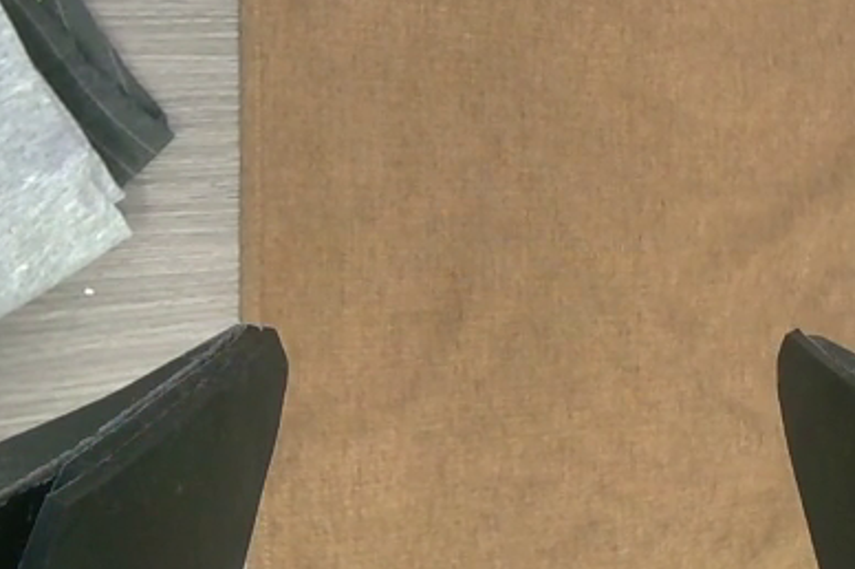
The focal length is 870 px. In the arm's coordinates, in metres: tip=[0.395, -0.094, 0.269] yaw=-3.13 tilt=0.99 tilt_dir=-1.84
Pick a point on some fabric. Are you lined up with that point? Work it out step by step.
Fabric: at (631, 25)
Going straight down, the gripper lands at: (310, 311)
Error right in the image ≈ 0.158 m
Error up in the image ≈ 0.145 m
Image right, in the arm's axes = (cos(yaw), sin(yaw)) = (cos(-3.13), sin(-3.13)) = (-1.000, -0.012)
Image up, in the arm's axes = (-sin(yaw), cos(yaw)) = (0.012, -1.000)
Move = error right * image right + error up * image up = 0.158 * (-1.000, -0.012) + 0.145 * (0.012, -1.000) = (-0.156, -0.147) m
Target = tip + move = (0.395, -0.094) + (-0.156, -0.147) = (0.239, -0.241) m
Distance to move = sqrt((-0.156)^2 + (-0.147)^2) = 0.214 m
Lined up (within 0.02 m)? 0.214 >= 0.02, so no
